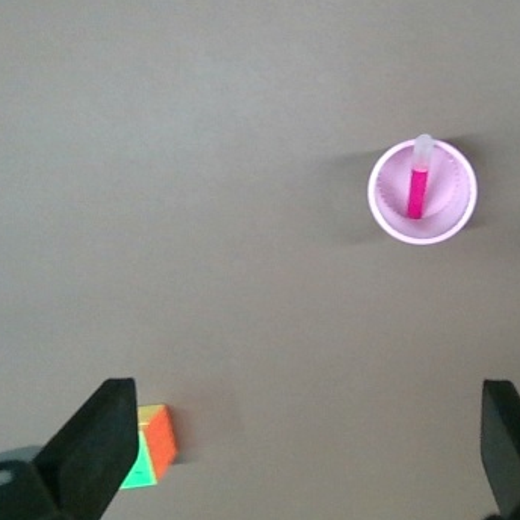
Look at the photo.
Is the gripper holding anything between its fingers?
No, nothing
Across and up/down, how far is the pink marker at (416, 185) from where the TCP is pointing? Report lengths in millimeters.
71 millimeters right and 38 millimeters up.
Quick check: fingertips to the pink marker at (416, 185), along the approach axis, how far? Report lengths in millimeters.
Around 365 millimeters.
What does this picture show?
A plain grey surface seen from above, with a light pink round container holding a pink and clear tube-shaped object, and a colorful block partly hidden behind a black gripper finger.
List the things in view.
Pink round container, pink tube-shaped object, colorful block, black gripper fingers
